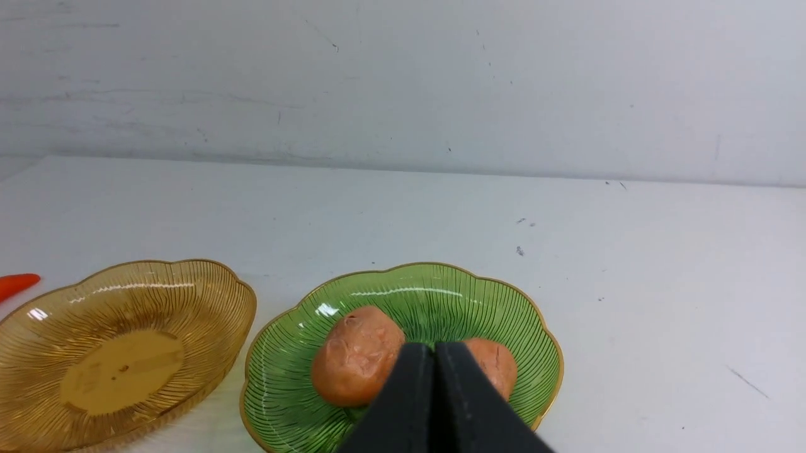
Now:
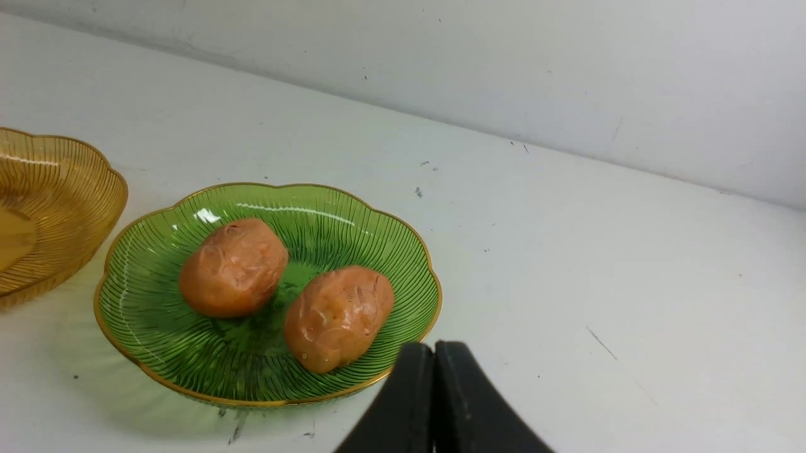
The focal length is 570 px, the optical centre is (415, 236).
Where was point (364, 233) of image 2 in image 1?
[473, 302]
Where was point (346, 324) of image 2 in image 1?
hidden
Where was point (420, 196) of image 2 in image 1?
[522, 255]
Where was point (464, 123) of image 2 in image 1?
[553, 173]
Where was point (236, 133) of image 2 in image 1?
[340, 225]
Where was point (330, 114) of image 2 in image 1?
[421, 191]
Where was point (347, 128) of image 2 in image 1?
[440, 201]
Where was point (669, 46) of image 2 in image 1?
[754, 57]
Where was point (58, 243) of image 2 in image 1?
[203, 356]
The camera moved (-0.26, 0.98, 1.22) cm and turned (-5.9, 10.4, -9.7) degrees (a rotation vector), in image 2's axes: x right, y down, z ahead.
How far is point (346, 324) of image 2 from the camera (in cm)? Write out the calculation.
Same point in image 1: hidden, so can't triangulate
Estimated depth ≈ 37.8 cm
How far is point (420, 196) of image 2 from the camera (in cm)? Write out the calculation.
Same point in image 1: (522, 255)
Lens distortion: small
Corrected for the turn = (522, 255) rotated by (5.9, -10.4, 9.7) degrees = (418, 205)
Shift in y = 205 - 196 = 9 px, too small to triangulate
Estimated depth ≈ 63.1 cm
